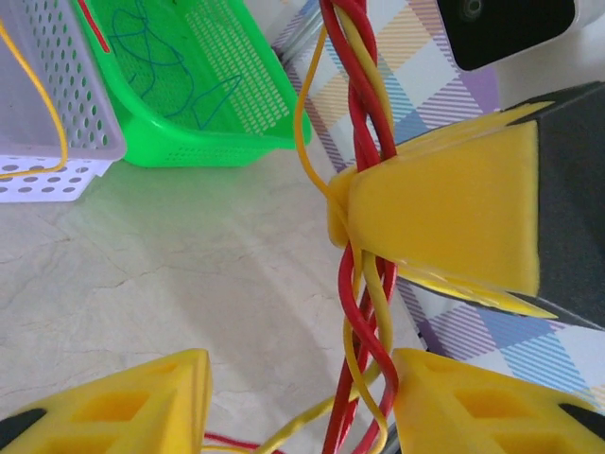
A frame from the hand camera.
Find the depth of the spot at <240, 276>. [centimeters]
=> 40.6 centimeters
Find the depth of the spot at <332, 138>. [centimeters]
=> 80.1 centimeters
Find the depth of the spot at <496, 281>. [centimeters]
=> 7.1 centimeters
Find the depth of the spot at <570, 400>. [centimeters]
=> 6.5 centimeters
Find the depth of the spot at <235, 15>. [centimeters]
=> 52.6 centimeters
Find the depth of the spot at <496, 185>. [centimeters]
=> 7.0 centimeters
